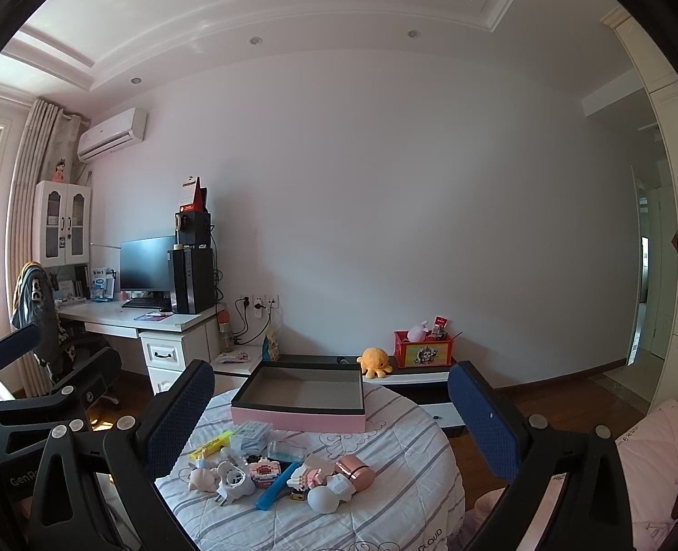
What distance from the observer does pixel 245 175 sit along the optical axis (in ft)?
5.514

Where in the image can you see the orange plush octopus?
(375,361)

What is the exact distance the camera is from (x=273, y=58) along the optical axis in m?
1.613

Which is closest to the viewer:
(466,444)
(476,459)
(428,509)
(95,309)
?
(428,509)

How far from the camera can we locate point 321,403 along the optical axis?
61.6 centimetres

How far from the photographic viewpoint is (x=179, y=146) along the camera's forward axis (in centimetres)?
167.9

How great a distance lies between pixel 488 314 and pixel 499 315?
9.0 cm

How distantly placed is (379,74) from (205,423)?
2160 millimetres

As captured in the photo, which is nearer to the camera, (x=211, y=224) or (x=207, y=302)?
(x=207, y=302)

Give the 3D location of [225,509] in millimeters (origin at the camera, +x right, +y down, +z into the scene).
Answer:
(-161, 338, 273)

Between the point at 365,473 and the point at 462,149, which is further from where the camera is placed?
the point at 462,149

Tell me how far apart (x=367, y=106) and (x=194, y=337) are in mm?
1779

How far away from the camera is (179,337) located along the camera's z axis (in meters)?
1.190

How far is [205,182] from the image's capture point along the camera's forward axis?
169.0 cm

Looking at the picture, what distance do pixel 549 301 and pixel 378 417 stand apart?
1.877 meters

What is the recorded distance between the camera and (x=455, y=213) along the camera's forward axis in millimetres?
1662

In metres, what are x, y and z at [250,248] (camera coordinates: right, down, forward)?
(-0.556, -0.173, 1.705)

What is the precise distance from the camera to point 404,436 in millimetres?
479
